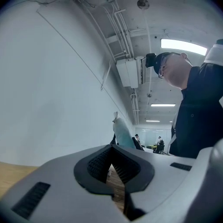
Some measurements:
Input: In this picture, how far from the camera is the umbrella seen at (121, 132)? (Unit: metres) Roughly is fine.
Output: 0.26
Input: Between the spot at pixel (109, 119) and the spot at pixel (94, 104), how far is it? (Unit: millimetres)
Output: 712
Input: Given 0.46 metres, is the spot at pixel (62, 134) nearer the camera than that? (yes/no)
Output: no
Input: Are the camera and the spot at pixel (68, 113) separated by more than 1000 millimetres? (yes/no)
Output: no
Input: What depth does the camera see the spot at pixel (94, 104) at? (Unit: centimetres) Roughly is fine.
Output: 113
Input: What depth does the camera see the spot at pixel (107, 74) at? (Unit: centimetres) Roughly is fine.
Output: 139
